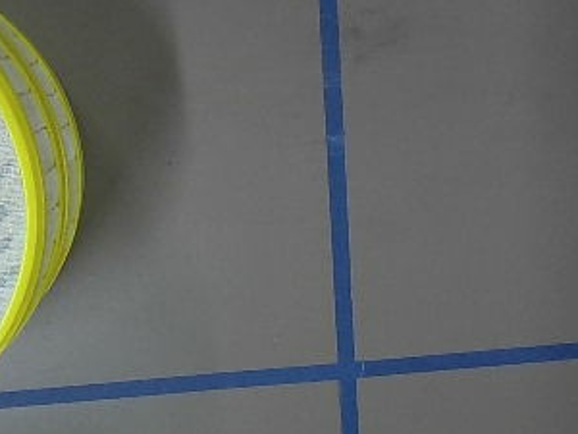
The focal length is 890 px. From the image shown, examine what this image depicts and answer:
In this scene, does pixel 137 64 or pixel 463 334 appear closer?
pixel 137 64

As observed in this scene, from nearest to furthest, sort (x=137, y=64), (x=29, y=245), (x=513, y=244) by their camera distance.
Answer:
(x=29, y=245)
(x=137, y=64)
(x=513, y=244)

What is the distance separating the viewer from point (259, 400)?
0.517m

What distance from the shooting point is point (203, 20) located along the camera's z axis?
470mm

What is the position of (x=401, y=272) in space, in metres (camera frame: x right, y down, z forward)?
(0.063, 0.032, 0.507)

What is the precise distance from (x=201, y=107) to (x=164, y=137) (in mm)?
26

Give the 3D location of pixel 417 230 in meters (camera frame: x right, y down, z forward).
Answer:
(0.071, 0.007, 0.503)

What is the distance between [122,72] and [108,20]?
0.028 meters

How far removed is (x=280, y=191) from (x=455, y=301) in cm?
11.9

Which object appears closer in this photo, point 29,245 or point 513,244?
point 29,245

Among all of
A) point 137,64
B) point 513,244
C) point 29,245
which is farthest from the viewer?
point 513,244

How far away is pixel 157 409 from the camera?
51.4 cm

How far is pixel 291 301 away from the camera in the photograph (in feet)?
1.661

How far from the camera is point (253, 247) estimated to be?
0.498 metres

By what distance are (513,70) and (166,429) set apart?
28.1 cm

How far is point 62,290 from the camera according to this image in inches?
19.49

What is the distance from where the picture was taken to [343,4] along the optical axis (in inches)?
18.65

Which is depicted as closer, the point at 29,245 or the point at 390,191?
the point at 29,245

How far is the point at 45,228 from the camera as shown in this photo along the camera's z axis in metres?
0.376

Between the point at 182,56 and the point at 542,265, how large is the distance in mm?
233

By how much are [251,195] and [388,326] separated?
4.31 inches

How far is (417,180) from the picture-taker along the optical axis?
1.630ft

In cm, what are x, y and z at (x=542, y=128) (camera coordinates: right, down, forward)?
(13.8, -4.9, 49.6)
